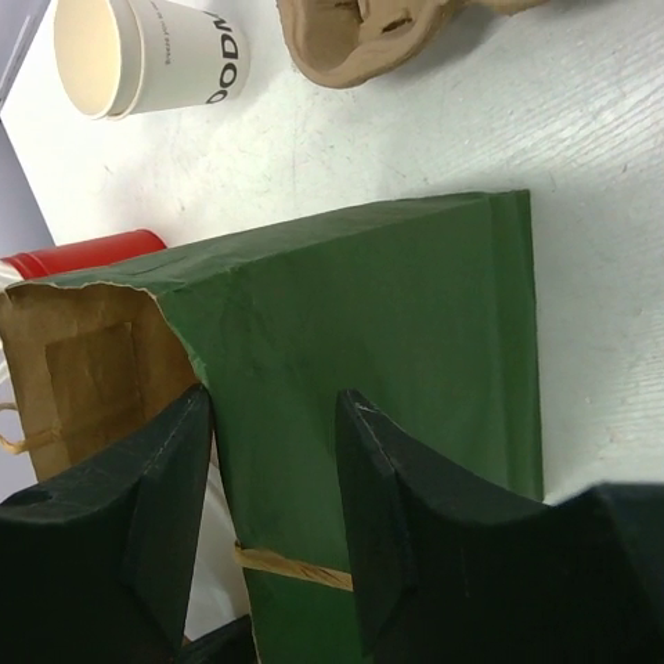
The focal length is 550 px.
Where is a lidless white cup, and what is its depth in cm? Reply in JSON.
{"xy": [140, 56], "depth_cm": 35.1}
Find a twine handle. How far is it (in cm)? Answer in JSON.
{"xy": [285, 567], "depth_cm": 14.6}
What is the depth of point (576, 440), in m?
0.340
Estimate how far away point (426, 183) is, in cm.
36.0
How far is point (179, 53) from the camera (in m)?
0.373
